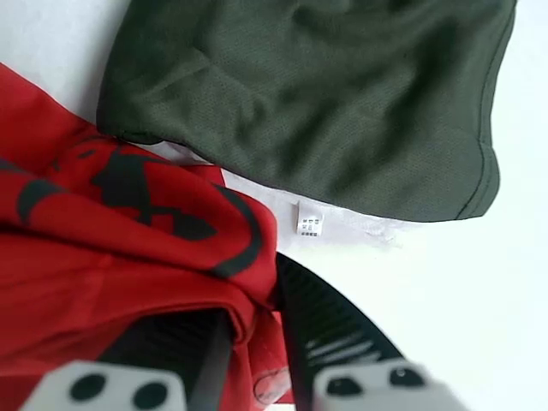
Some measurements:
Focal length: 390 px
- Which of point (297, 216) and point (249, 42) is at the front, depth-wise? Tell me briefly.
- Of point (297, 216) and point (249, 42), nearest the camera position is point (249, 42).
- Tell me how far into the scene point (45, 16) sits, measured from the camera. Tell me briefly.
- The z-distance from the camera to point (45, 16) is 18.3 cm.
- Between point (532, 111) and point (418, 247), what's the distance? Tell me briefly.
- Going straight from point (532, 111) to point (418, 247) covers 12.3 cm.
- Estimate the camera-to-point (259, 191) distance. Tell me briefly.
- Point (259, 191) has a depth from the camera of 20.1 cm.
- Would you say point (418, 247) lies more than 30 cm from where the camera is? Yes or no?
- no
